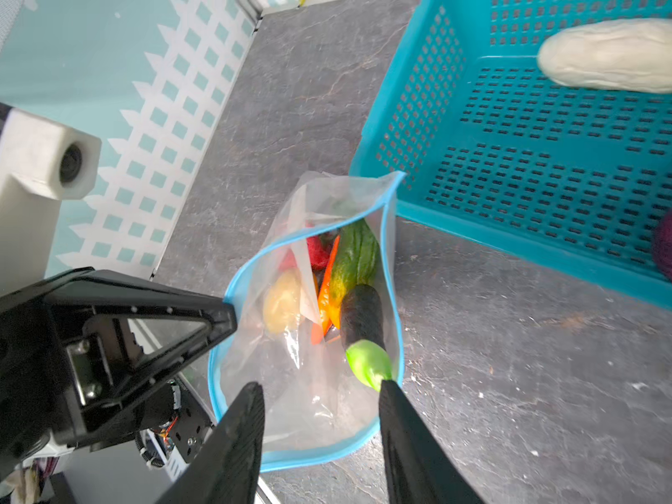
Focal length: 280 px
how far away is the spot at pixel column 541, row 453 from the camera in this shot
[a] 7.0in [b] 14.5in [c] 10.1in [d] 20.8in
c
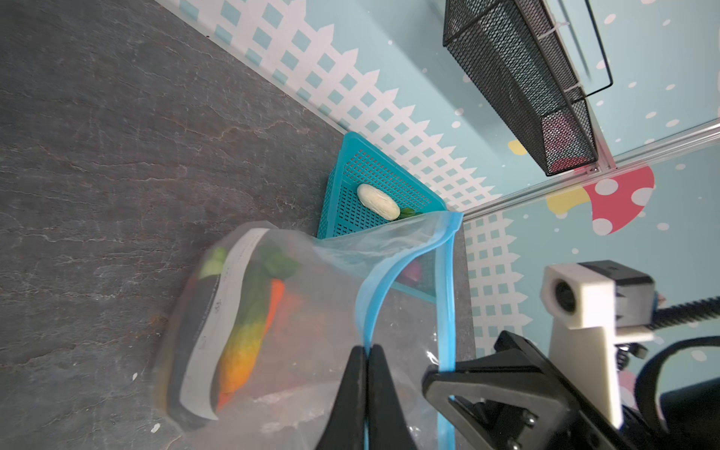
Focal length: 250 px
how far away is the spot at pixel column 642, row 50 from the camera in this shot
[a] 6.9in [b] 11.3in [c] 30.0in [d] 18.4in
d
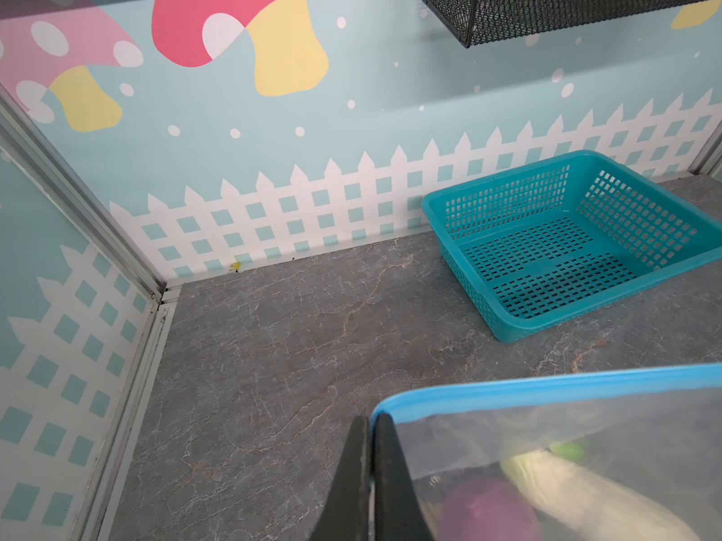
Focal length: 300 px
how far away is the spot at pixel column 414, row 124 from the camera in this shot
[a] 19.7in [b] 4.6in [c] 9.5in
a
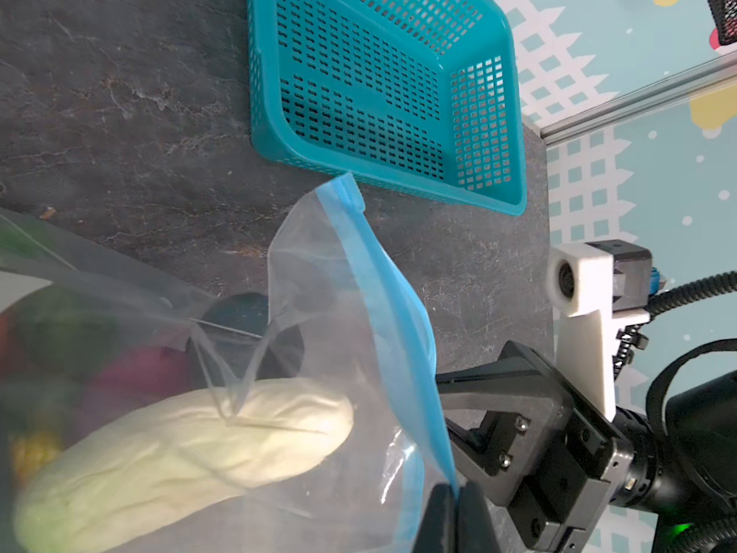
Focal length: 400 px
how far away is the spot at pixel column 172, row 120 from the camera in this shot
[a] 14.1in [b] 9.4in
a
